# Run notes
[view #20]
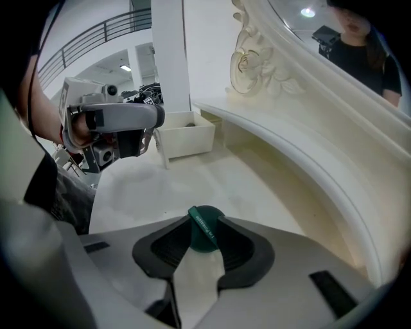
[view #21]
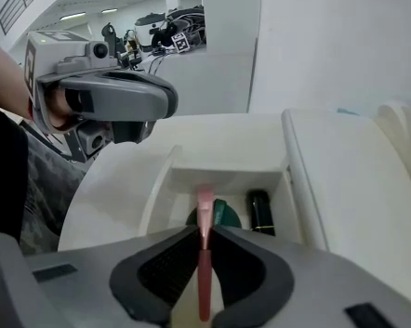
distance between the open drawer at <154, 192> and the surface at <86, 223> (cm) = 16
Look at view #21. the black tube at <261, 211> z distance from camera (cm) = 13
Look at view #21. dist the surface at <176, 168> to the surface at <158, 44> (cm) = 88
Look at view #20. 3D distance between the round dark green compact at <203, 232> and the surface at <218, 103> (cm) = 23
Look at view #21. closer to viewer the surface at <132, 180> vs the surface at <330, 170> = surface at <330, 170>
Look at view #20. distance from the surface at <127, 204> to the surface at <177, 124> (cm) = 24
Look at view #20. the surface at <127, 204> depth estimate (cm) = 13
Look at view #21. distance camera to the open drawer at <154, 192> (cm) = 10
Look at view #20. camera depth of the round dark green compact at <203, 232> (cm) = 10
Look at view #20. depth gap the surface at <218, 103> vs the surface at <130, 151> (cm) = 4
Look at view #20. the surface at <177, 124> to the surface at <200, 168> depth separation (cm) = 9
